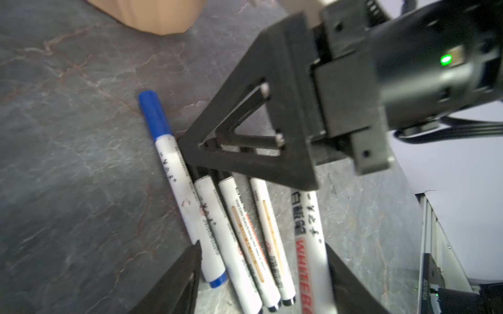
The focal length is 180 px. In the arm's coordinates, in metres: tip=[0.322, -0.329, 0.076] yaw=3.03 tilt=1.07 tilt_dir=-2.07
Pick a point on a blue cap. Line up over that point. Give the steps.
Blue cap: at (155, 114)
Going straight down, the gripper lands at: (218, 256)
Gap right in the image ≈ -0.061 m
Gap up in the image ≈ 0.086 m
Image right, in the arm's axes = (cos(yaw), sin(yaw)) = (cos(3.03), sin(3.03)) = (-0.994, 0.111)
Image up, in the arm's axes = (-sin(yaw), cos(yaw)) = (-0.111, -0.994)
Move = gap right × image right + gap up × image up = -0.061 × (-0.994, 0.111) + 0.086 × (-0.111, -0.994) = (0.051, -0.092) m
Target = tip + move = (0.322, -0.329) + (0.051, -0.092) = (0.373, -0.421) m
Length of the move = √(0.051² + (-0.092)²) = 0.105 m
Lined up before moving (within 0.02 m)? 0.105 ≥ 0.02, so no
